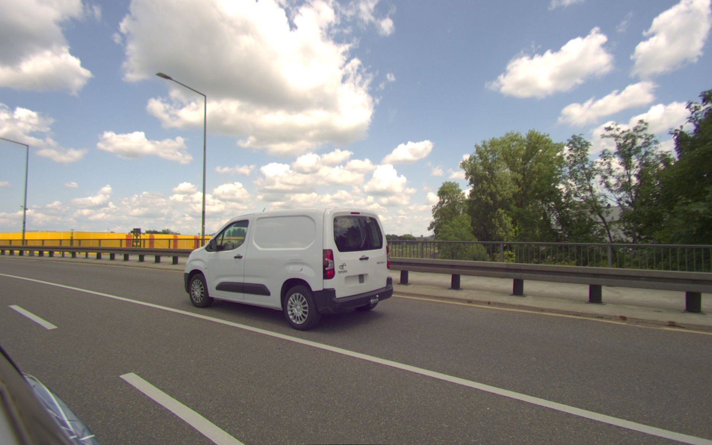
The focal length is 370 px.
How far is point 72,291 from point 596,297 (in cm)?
1223

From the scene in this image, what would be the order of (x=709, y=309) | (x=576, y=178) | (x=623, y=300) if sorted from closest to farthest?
(x=709, y=309) < (x=623, y=300) < (x=576, y=178)

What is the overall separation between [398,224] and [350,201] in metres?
0.68

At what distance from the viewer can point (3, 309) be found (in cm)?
731

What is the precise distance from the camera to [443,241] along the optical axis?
5.64 metres

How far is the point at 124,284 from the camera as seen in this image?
416 inches

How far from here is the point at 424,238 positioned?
16.5 feet

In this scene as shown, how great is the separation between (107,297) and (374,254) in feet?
23.4

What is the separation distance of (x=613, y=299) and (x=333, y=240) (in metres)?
5.68

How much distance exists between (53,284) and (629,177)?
39.3 m

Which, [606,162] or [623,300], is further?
[606,162]

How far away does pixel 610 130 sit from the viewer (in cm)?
3226

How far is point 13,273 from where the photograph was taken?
45.5 feet

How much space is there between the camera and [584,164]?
33.1 meters

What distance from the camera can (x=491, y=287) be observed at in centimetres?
859

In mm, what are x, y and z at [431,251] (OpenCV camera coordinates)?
(1157, 421, 5256)

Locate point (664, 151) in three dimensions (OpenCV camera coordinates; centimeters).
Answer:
(2409, -516, 2836)

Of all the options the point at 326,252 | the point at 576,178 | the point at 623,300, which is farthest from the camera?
the point at 576,178

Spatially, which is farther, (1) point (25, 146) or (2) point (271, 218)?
(1) point (25, 146)

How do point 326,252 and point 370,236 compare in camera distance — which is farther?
point 326,252

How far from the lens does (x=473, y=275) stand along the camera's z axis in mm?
7799

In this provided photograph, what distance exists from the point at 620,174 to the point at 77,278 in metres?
36.1

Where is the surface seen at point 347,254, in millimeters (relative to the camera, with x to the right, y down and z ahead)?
(-38, 429, 4849)
